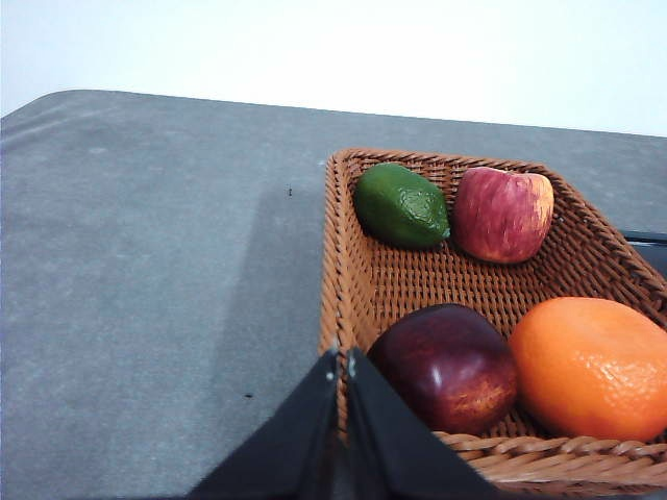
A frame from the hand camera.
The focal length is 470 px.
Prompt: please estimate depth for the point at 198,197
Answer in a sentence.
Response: The distance from the camera to the point at 198,197 is 441 mm.

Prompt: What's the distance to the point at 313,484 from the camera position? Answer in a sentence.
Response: The camera sees the point at 313,484 at a depth of 78 mm.

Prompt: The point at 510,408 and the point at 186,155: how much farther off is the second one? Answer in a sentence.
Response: The distance from the camera to the point at 186,155 minus the distance to the point at 510,408 comes out to 308 mm.

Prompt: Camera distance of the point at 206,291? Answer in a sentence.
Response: In this image, the depth of the point at 206,291 is roughly 328 mm.

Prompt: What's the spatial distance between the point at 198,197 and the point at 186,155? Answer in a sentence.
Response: The point at 198,197 and the point at 186,155 sit about 101 mm from each other.

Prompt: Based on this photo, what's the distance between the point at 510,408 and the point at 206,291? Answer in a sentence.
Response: Measured point to point, the point at 510,408 and the point at 206,291 are 211 mm apart.

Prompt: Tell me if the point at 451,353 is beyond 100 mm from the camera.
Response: Yes.

